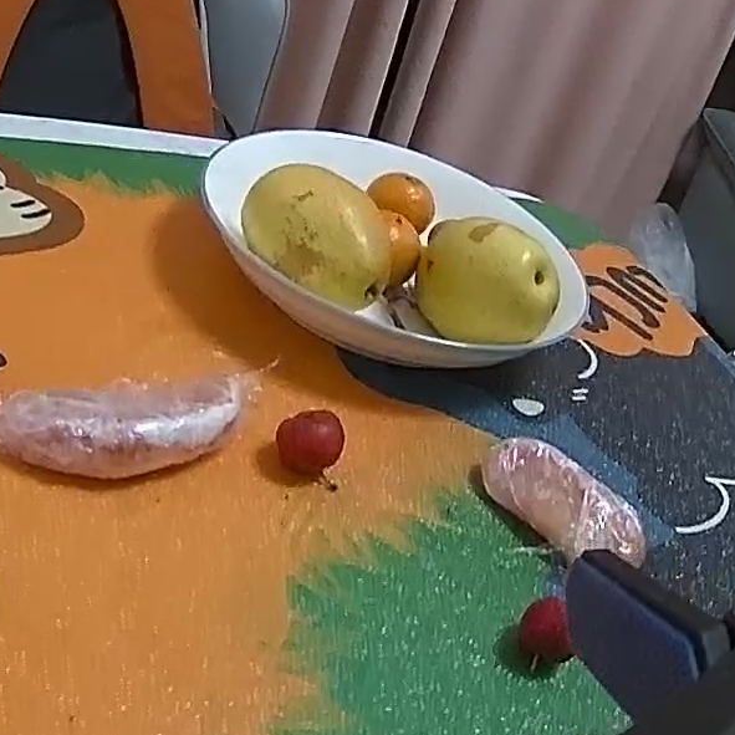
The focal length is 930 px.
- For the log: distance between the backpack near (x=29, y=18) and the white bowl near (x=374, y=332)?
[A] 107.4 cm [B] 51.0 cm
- [B]
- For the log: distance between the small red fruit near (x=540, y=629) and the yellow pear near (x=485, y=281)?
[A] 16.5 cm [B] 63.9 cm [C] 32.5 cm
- [A]
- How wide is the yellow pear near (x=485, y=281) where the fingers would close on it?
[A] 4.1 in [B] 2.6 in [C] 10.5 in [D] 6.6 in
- [B]
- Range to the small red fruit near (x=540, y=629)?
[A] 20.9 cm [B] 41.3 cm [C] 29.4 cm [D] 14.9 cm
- [C]
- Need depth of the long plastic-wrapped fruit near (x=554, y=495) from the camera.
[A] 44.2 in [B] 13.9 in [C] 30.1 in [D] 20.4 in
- [B]
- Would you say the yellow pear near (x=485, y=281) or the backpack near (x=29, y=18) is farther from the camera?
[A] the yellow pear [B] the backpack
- [B]
